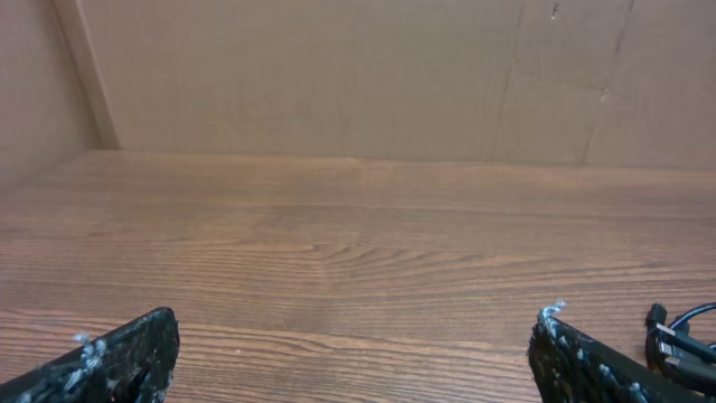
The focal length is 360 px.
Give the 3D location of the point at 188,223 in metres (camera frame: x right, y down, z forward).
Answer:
(-0.212, 0.026, 0.450)

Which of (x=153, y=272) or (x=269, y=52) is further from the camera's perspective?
(x=269, y=52)

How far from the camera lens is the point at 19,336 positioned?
0.30m

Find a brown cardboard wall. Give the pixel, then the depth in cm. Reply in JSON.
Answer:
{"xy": [335, 77], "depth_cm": 57.0}

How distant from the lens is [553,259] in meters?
0.38

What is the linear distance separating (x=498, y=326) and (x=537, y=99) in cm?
39.5

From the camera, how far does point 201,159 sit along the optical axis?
626 mm

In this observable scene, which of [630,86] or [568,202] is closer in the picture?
[568,202]

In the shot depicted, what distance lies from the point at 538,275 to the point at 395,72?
0.36m

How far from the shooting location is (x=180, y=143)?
2.138 ft

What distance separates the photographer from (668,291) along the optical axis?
34.1 centimetres

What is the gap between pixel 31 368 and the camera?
275 millimetres

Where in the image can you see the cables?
(682, 334)

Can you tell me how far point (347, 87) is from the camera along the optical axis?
57.6 centimetres

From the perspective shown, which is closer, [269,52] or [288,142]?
[269,52]

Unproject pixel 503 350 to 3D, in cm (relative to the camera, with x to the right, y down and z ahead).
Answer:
(11.5, 11.8, 28.6)

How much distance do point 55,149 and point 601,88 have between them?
884 mm

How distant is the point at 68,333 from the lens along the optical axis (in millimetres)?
306

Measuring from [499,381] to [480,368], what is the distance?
15mm
